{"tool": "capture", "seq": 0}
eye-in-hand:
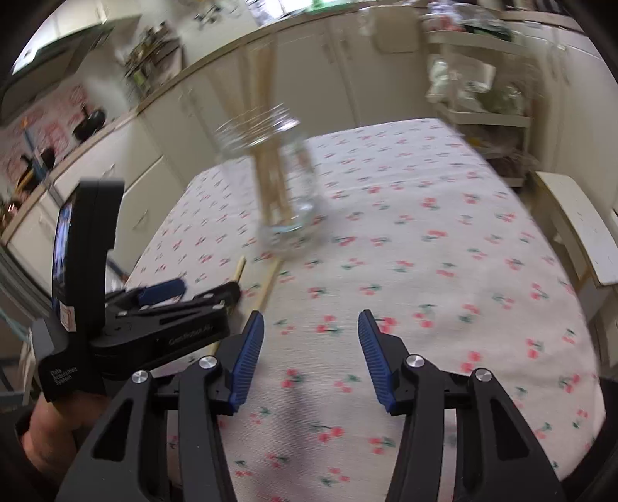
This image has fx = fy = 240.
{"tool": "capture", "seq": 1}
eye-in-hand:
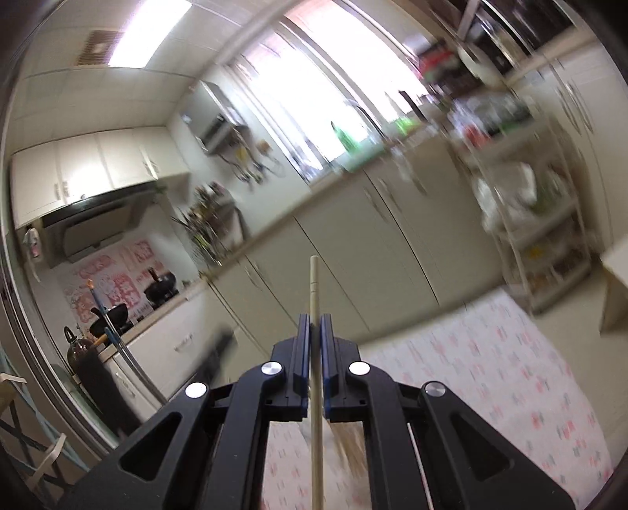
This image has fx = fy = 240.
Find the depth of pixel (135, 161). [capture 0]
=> About 97.3 centimetres.
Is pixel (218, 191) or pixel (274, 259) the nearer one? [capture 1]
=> Pixel (274, 259).
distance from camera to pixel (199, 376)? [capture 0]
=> About 6.8 centimetres.
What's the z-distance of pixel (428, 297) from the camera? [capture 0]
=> About 14.7 centimetres.
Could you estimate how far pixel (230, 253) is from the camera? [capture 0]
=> About 24.8 centimetres.
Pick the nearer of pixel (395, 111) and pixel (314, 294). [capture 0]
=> Pixel (314, 294).
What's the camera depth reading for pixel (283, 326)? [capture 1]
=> About 136.5 centimetres.
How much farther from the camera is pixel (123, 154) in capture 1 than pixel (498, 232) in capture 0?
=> 112.4 centimetres.
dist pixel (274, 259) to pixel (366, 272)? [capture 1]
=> About 45.5 centimetres.
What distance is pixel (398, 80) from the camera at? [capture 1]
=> About 115.1 centimetres.
